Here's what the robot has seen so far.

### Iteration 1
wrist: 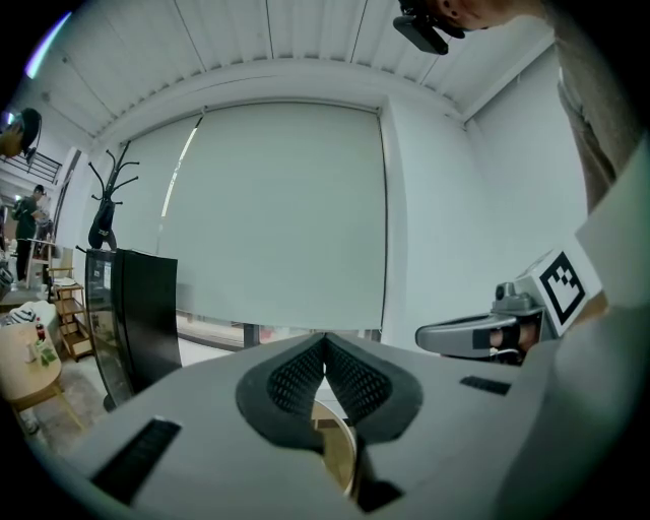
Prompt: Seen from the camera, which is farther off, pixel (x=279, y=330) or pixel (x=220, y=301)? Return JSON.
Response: {"estimate": "pixel (x=279, y=330)"}

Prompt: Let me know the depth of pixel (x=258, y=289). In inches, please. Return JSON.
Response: {"estimate_in": 36.2}

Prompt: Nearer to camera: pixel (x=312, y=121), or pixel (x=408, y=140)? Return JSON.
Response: {"estimate": "pixel (x=408, y=140)"}


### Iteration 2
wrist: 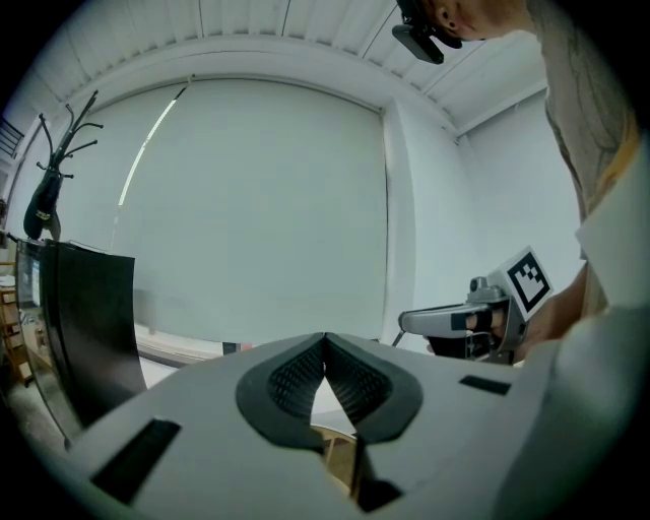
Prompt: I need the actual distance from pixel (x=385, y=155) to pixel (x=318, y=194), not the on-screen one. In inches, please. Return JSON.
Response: {"estimate_in": 28.1}

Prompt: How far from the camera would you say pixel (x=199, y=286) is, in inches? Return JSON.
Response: {"estimate_in": 24.7}

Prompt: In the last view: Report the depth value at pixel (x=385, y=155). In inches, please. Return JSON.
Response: {"estimate_in": 40.8}

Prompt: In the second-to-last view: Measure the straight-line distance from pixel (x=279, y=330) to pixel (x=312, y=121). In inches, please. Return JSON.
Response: {"estimate_in": 69.6}

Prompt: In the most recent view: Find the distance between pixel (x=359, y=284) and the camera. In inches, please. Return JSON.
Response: {"estimate_in": 34.9}

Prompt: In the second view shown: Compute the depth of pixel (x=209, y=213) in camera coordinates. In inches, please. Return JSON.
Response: {"estimate_in": 25.9}

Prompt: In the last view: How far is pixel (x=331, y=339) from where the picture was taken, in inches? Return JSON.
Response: {"estimate_in": 3.9}

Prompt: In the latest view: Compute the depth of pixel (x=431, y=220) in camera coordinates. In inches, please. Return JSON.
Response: {"estimate_in": 33.3}

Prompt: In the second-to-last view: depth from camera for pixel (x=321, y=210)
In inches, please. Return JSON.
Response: {"estimate_in": 39.0}

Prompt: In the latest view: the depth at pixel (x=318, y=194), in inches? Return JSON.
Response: {"estimate_in": 33.2}

